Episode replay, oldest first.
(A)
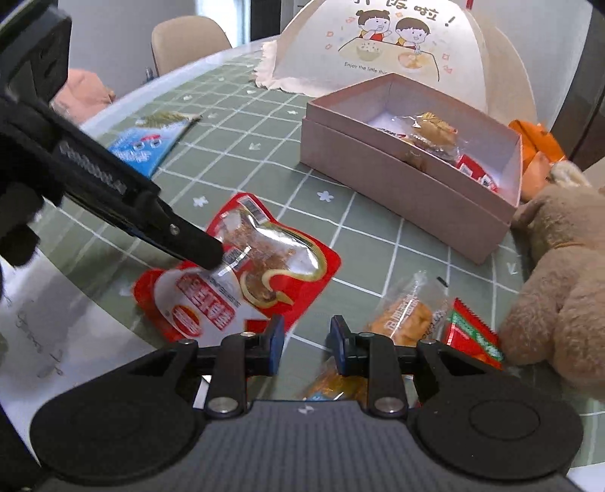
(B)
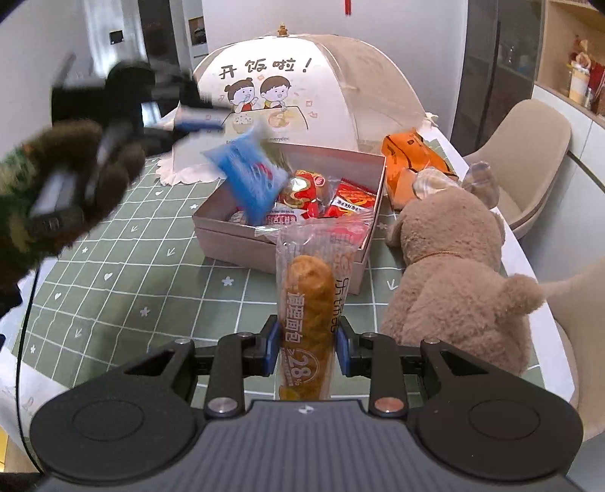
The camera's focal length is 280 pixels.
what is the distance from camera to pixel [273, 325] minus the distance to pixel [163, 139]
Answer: roughly -14.4 cm
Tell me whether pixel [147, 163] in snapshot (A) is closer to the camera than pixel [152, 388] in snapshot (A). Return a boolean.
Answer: false
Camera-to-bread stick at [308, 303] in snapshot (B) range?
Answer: roughly 11.1 cm
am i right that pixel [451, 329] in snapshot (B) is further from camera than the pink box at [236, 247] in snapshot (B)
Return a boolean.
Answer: false
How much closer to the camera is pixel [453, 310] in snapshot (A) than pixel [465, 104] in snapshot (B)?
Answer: 137.4 cm
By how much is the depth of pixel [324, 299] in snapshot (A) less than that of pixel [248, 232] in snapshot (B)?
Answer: 10.5 cm
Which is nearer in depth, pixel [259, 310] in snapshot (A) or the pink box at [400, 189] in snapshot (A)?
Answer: pixel [259, 310] in snapshot (A)
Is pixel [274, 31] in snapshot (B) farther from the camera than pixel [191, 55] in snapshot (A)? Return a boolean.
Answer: true
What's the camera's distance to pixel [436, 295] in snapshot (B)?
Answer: roughly 18.3 cm
